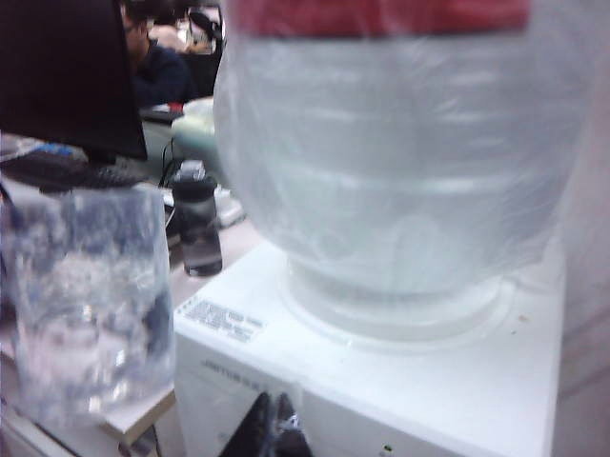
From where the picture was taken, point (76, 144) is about 103.5cm away.
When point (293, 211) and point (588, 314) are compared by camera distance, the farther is point (588, 314).
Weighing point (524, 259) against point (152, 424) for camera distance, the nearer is point (524, 259).
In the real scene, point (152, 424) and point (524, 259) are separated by 47.6cm, point to point.
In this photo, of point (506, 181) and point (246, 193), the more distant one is point (246, 193).
